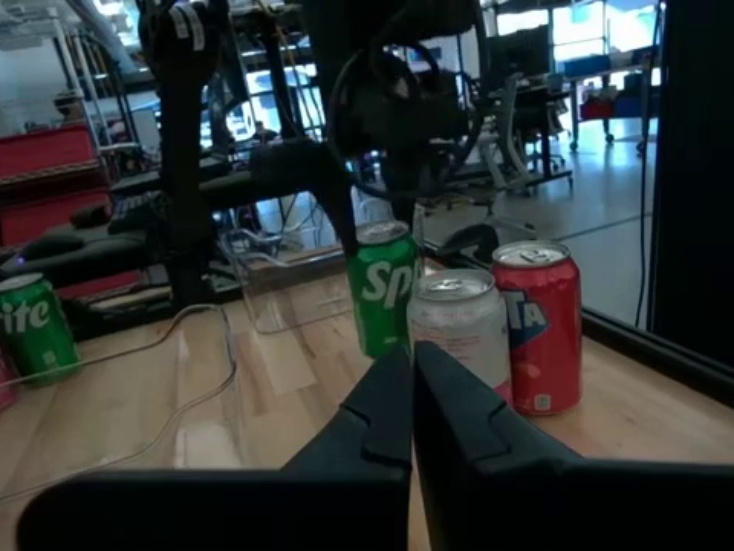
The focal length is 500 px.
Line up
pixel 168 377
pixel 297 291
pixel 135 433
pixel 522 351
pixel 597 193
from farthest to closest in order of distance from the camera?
pixel 597 193, pixel 297 291, pixel 168 377, pixel 135 433, pixel 522 351

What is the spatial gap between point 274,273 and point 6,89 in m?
4.463

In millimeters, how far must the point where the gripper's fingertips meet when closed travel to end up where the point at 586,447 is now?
288

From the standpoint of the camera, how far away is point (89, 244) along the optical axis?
1.030m

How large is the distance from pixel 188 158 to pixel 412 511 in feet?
1.642

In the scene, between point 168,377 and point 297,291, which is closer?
point 168,377

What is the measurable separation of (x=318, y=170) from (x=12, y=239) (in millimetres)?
2743

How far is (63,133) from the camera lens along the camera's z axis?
242.1cm

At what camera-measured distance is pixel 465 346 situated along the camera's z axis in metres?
0.324

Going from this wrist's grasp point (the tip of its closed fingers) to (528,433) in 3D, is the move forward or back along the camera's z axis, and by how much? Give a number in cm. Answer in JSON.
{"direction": "back", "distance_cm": 4.3}

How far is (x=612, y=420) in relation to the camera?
0.360m

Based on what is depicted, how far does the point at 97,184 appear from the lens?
2.537 meters

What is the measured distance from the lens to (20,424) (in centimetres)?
48.9

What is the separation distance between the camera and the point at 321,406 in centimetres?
43.9

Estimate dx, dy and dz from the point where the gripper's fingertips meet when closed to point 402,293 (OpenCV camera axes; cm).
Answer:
(2.4, -0.4, 32.5)

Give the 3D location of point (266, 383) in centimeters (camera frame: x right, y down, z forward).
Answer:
(-10.1, 10.8, 49.4)

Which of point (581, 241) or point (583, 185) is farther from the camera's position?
point (583, 185)

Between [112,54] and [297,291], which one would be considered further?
[112,54]

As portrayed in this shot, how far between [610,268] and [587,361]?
2.391m

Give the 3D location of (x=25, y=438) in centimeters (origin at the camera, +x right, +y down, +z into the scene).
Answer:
(-33.4, 15.9, 46.6)

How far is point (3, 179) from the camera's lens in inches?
92.69

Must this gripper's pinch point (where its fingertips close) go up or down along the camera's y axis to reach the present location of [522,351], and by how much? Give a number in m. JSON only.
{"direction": "down", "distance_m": 0.035}

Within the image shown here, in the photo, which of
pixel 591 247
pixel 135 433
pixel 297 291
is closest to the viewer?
pixel 135 433

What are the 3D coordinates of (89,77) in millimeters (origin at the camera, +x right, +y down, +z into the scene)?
(-2209, -1576, 3842)

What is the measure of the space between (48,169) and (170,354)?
2.373 m

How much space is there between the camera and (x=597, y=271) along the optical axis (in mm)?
2562

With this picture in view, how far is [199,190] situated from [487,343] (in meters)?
0.473
